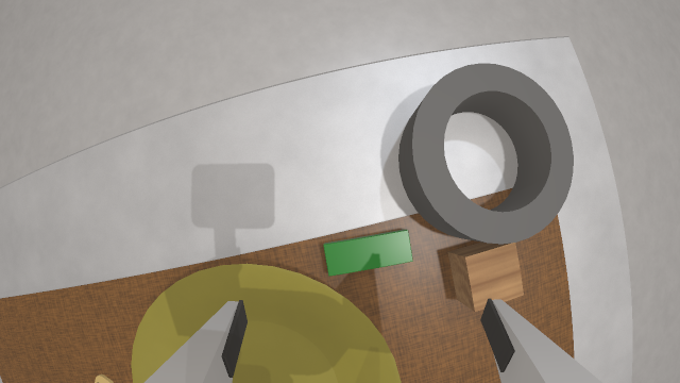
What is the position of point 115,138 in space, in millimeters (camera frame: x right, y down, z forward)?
(-187, -44, 251)

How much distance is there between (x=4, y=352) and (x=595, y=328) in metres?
0.597

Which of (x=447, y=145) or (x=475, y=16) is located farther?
(x=475, y=16)

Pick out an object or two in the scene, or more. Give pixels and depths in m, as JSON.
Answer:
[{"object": "block", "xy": [368, 252], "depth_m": 0.228}, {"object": "cube", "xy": [486, 273], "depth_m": 0.205}]

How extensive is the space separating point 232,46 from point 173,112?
261 millimetres

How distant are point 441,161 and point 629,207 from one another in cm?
119.0

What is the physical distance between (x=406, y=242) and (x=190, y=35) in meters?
1.034

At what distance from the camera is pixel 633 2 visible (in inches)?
39.02

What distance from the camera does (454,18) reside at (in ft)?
3.178

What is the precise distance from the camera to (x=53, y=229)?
0.245 metres

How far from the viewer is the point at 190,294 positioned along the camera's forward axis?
0.223 metres

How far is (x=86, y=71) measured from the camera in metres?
0.956

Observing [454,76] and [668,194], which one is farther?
[668,194]

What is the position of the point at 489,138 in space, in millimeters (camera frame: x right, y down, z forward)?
(114, -40, 251)

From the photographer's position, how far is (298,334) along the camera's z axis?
0.234 m

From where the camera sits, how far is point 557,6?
979 mm

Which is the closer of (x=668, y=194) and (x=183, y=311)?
(x=183, y=311)

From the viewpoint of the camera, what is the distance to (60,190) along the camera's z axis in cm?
24.7
